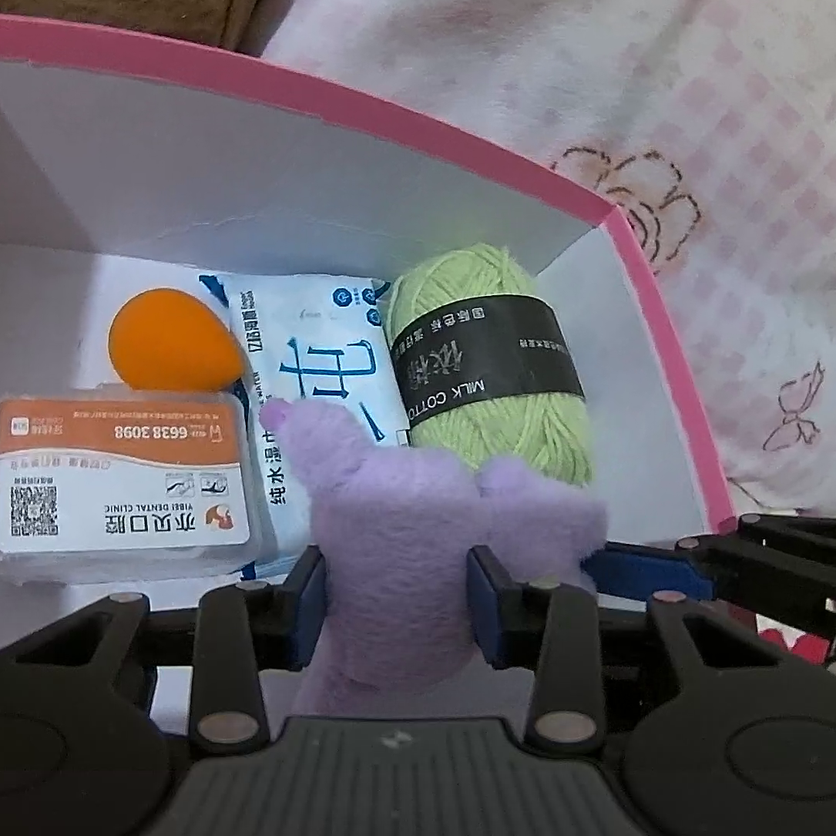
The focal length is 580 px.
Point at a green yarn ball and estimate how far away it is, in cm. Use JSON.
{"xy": [490, 370], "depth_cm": 21.0}
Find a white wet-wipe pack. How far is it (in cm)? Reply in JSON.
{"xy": [321, 381], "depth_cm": 21.5}
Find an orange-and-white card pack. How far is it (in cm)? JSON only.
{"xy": [121, 490], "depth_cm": 15.5}
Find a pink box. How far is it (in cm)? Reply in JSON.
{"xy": [263, 75], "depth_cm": 15.4}
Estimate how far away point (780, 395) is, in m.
0.324
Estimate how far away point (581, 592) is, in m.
0.097
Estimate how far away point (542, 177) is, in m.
0.213
